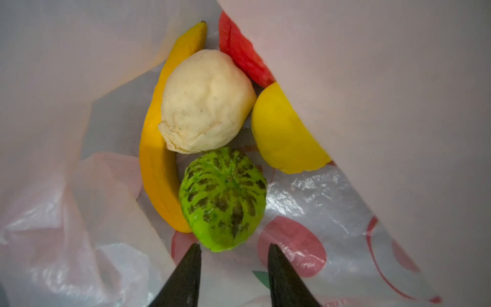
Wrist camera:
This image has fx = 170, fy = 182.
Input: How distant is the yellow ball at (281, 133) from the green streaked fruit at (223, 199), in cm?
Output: 5.5 cm
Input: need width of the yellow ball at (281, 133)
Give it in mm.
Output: 33 mm
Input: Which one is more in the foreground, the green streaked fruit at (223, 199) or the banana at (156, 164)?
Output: The green streaked fruit
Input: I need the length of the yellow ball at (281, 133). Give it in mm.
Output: 55 mm
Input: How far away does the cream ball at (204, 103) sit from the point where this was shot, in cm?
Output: 11.5 cm
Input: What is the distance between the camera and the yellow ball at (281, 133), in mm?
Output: 110 mm
